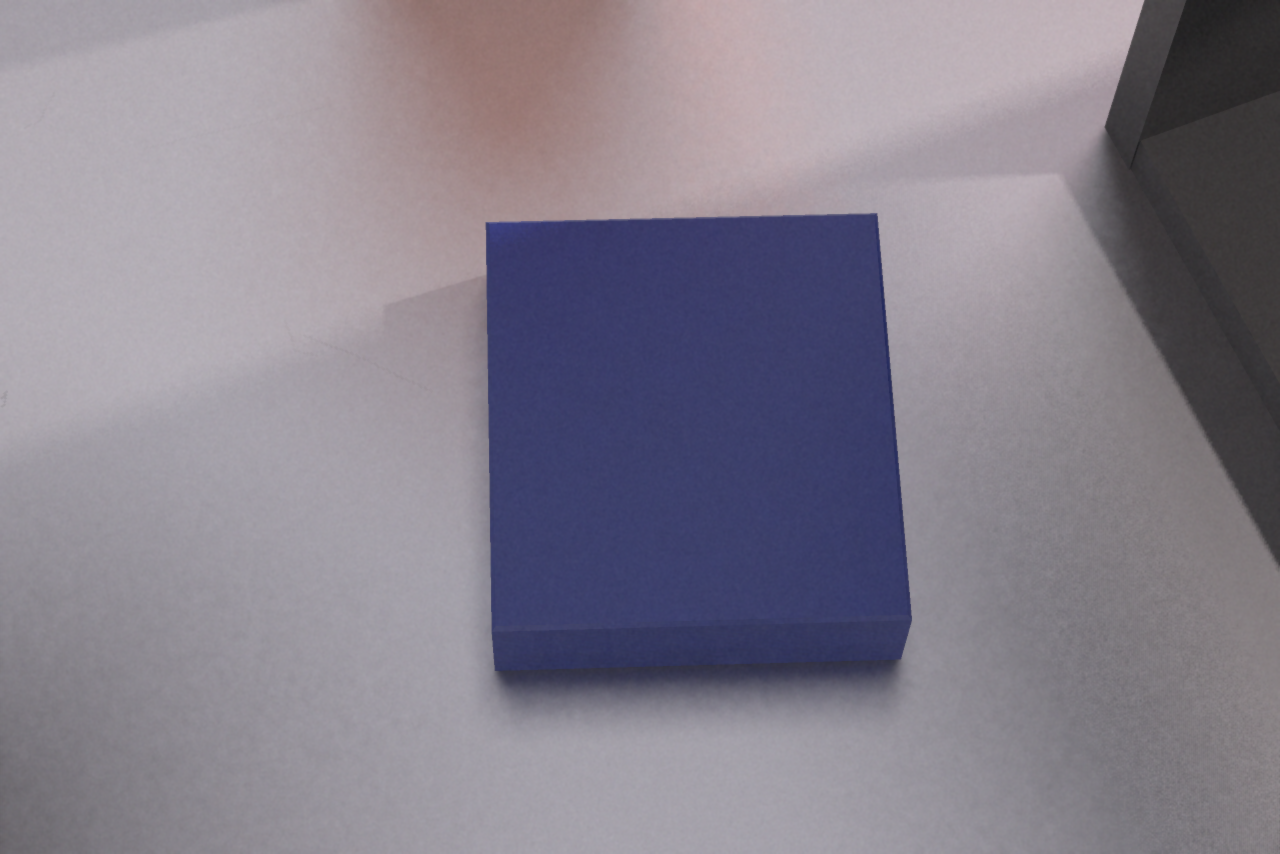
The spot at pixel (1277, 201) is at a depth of 57 centimeters.
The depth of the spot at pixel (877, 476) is 53 centimeters.
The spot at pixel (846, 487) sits 53 centimeters from the camera.
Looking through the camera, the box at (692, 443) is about 54 centimeters away.
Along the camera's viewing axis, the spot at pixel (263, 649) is 54 centimeters out.
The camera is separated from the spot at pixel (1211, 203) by 57 centimeters.
